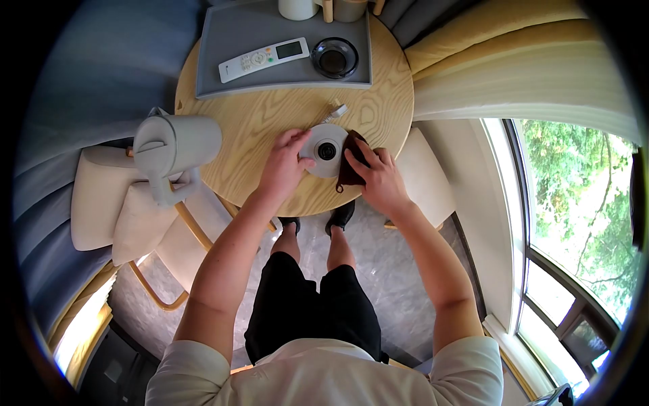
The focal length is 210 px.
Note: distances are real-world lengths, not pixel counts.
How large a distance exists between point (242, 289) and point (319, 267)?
1.092 meters

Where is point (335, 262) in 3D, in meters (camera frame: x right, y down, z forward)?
(0.023, 0.285, 0.932)

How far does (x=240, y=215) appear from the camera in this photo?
1.134ft

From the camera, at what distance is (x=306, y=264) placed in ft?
4.519

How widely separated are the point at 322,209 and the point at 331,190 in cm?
5.1

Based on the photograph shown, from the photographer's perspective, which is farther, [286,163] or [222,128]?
[222,128]

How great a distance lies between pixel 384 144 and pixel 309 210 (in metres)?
0.238

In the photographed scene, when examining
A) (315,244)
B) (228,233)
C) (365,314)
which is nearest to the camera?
(228,233)

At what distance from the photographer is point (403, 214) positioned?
15.03 inches

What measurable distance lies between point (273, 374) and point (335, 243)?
885mm

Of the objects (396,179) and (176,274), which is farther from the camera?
(176,274)

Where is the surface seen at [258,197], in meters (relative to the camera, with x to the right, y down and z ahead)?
(-0.128, -0.007, 0.355)

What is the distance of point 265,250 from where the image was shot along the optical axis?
1.354m

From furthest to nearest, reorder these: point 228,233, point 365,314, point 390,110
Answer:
point 365,314 → point 390,110 → point 228,233

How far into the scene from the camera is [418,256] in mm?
373

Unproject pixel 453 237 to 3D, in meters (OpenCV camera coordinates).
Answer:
(1.051, 0.311, 1.530)

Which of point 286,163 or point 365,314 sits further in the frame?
point 365,314

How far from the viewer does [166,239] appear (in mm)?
787

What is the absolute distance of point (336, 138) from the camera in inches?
16.85

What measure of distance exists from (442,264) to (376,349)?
0.386 m

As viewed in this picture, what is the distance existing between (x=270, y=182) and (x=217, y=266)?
17.4cm

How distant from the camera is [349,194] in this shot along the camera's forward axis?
1.603 feet

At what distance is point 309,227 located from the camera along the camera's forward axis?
1308mm
